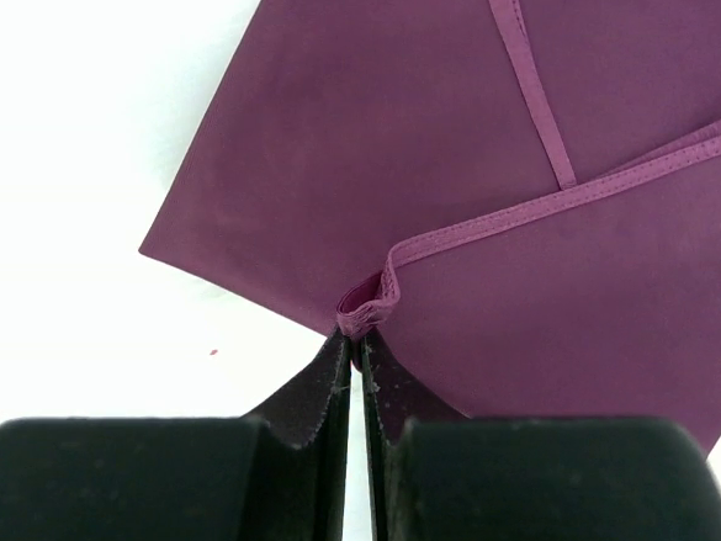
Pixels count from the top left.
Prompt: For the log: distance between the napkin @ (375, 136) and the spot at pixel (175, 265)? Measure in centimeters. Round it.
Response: 9 cm

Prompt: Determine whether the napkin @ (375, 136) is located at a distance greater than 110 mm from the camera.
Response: yes

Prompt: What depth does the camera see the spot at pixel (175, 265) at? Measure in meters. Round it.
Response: 0.18 m

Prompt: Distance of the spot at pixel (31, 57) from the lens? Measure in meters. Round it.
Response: 0.18 m

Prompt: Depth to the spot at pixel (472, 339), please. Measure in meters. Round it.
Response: 0.19 m

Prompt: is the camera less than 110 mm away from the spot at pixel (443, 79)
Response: no

